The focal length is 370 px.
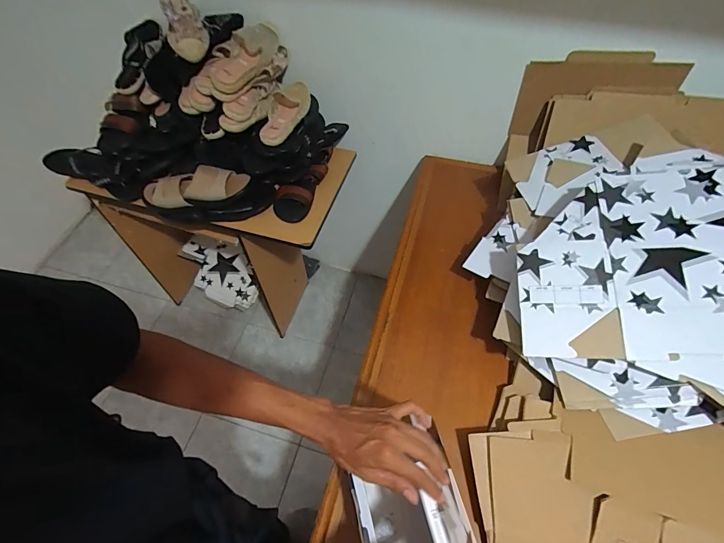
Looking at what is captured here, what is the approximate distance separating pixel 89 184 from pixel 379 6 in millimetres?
882

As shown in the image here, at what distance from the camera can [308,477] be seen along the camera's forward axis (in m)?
1.297

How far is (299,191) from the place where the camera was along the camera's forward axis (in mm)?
990

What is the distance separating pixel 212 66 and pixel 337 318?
103.6 cm

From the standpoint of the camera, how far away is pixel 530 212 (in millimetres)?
790

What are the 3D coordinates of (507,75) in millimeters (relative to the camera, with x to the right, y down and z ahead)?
(336, -454, 890)

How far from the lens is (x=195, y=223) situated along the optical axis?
0.992 m

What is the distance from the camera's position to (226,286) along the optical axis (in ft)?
4.650

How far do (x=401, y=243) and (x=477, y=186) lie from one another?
0.294 m

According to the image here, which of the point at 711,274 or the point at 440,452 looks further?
the point at 711,274

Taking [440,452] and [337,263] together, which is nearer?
[440,452]

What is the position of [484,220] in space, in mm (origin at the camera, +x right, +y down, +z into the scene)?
(310, -130, 969)

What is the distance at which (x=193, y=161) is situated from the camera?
971mm

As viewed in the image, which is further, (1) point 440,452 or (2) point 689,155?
(2) point 689,155

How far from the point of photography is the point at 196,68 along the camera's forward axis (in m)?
0.825

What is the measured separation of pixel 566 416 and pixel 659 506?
15.5cm

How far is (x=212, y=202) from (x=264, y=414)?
0.659 metres

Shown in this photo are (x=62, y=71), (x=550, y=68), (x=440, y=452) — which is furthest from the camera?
(x=62, y=71)

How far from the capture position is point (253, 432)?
4.421ft

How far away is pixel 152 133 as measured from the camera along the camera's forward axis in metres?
0.958

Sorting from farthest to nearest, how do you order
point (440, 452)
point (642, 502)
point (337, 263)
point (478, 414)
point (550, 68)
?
point (337, 263) > point (550, 68) > point (478, 414) > point (642, 502) > point (440, 452)

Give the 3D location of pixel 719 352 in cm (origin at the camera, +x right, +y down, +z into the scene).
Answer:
(52.3, 12.0, 56.6)

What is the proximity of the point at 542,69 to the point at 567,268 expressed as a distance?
49.5 centimetres
